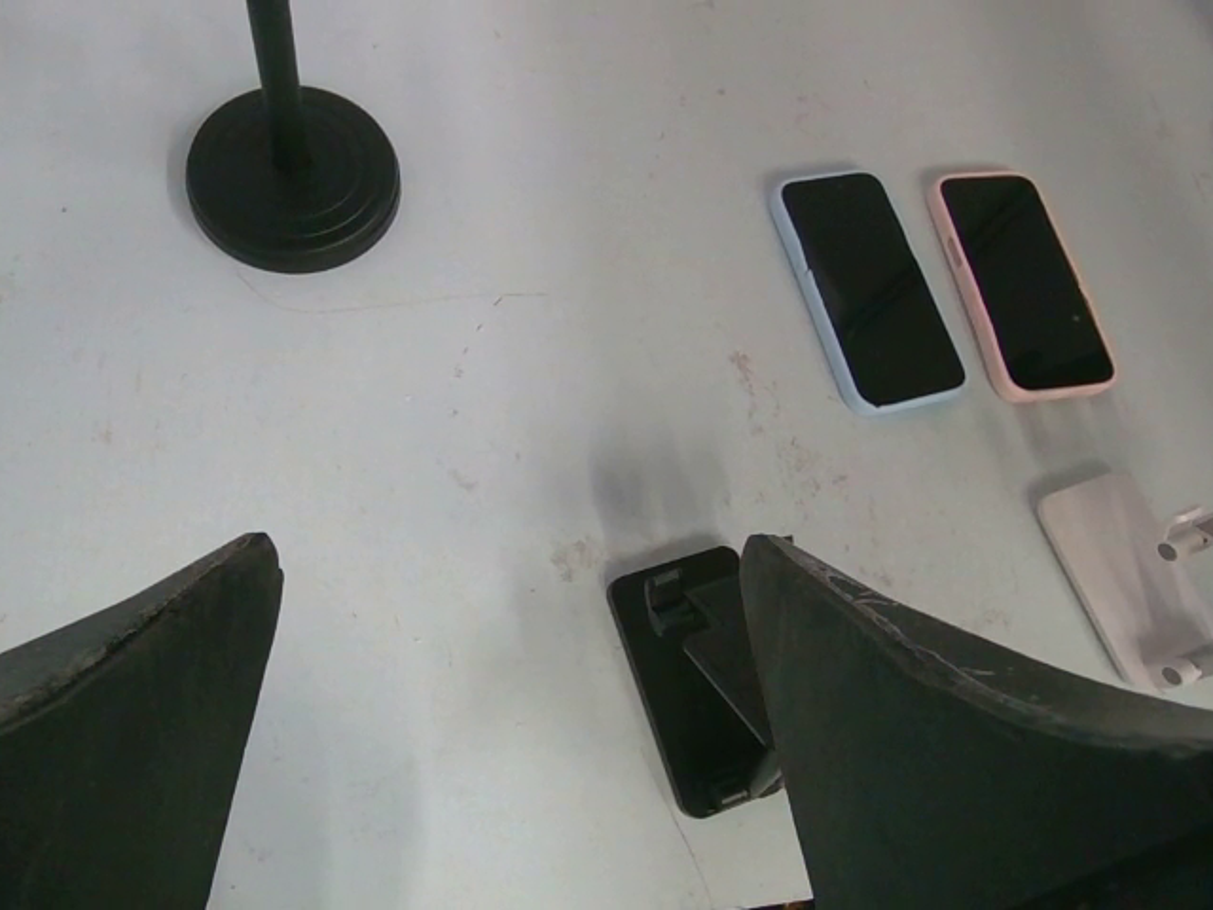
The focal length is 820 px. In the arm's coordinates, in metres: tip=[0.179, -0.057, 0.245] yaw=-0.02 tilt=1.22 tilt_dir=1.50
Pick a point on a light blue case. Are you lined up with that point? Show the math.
Light blue case: at (859, 402)
Where the gripper would land if lowered straight down: (439, 668)
Error right in the picture ≈ 0.225 m
Error up in the picture ≈ 0.142 m
Picture right, in the arm's axes = (cos(yaw), sin(yaw)) = (cos(-0.02), sin(-0.02)) = (1.000, -0.020)
Picture up, in the arm's axes = (-sin(yaw), cos(yaw)) = (0.020, 1.000)
Move = error right × picture right + error up × picture up = 0.225 × (1.000, -0.020) + 0.142 × (0.020, 1.000) = (0.228, 0.137) m
Goal = tip + move = (0.179, -0.057) + (0.228, 0.137) = (0.407, 0.080) m
Length of the move = √(0.228² + 0.137²) = 0.266 m
Lined up (within 0.02 m)? 0.266 ≥ 0.02, so no
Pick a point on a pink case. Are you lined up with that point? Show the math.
Pink case: at (1009, 389)
Where the gripper would land if lowered straight down: (439, 668)
Error right in the picture ≈ 0.319 m
Error up in the picture ≈ 0.155 m
Picture right, in the arm's axes = (cos(yaw), sin(yaw)) = (cos(-0.02), sin(-0.02)) = (1.000, -0.020)
Picture up, in the arm's axes = (-sin(yaw), cos(yaw)) = (0.020, 1.000)
Move = error right × picture right + error up × picture up = 0.319 × (1.000, -0.020) + 0.155 × (0.020, 1.000) = (0.322, 0.149) m
Goal = tip + move = (0.179, -0.057) + (0.322, 0.149) = (0.501, 0.092) m
Length of the move = √(0.322² + 0.149²) = 0.355 m
Lined up (within 0.02 m)? 0.355 ≥ 0.02, so no
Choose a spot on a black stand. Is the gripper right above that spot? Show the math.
Black stand: at (289, 162)
Where the gripper would land if lowered straight down: (439, 668)
Error right in the picture ≈ -0.086 m
Error up in the picture ≈ 0.253 m
Picture right, in the arm's axes = (cos(yaw), sin(yaw)) = (cos(-0.02), sin(-0.02)) = (1.000, -0.020)
Picture up, in the arm's axes = (-sin(yaw), cos(yaw)) = (0.020, 1.000)
Move = error right × picture right + error up × picture up = -0.086 × (1.000, -0.020) + 0.253 × (0.020, 1.000) = (-0.081, 0.255) m
Goal = tip + move = (0.179, -0.057) + (-0.081, 0.255) = (0.098, 0.198) m
Length of the move = √((-0.081)² + 0.255²) = 0.268 m
Lined up (within 0.02 m)? 0.268 ≥ 0.02, so no
